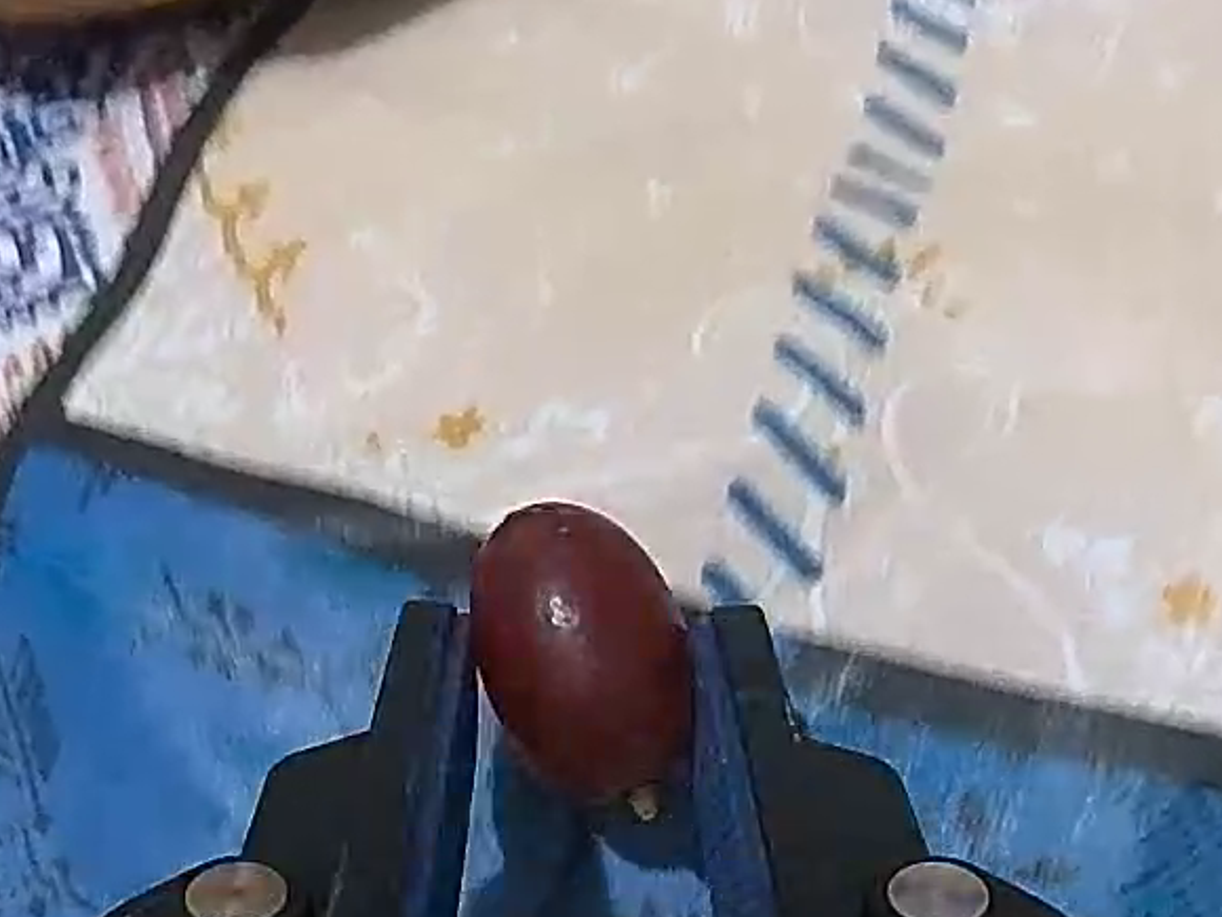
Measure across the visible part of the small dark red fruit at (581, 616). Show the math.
Real span ≈ 2.8 cm
Opposite edges: (581, 509), (581, 802)
Apparent span = 802 − 509 = 293 px
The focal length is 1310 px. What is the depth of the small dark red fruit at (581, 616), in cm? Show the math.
Depth = focal length × real span / apparent span = 1310 × 2.8 / 293 = 12.5 cm
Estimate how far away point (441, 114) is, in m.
0.19
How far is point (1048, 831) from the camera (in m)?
0.13
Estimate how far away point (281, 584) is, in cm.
15.5
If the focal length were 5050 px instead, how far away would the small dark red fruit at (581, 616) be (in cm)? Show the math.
Depth = focal length × real span / apparent span = 5050 × 2.8 / 293 = 48.3 cm
